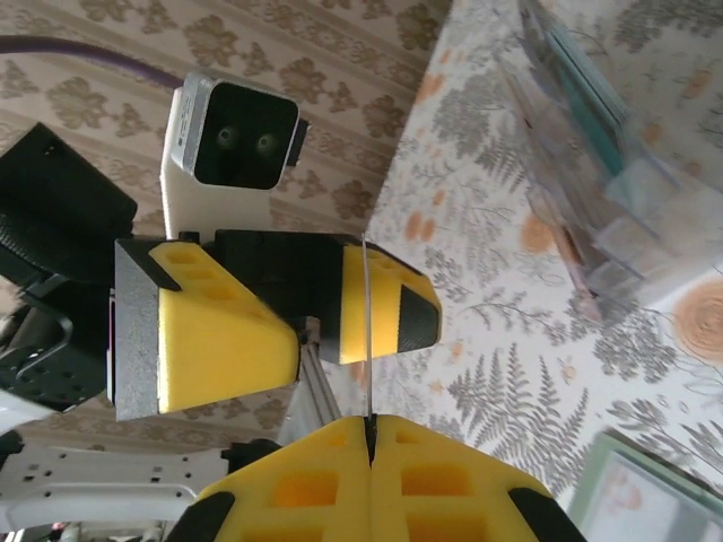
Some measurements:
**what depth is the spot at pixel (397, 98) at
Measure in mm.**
701 millimeters or so.

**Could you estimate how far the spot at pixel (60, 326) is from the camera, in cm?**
Roughly 24.5 centimeters.

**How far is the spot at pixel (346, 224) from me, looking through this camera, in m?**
0.743 meters, roughly.

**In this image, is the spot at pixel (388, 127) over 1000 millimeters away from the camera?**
No

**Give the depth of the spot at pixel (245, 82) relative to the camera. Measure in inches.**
Estimated at 6.8 inches.

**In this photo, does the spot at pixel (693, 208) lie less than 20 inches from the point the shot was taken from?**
Yes

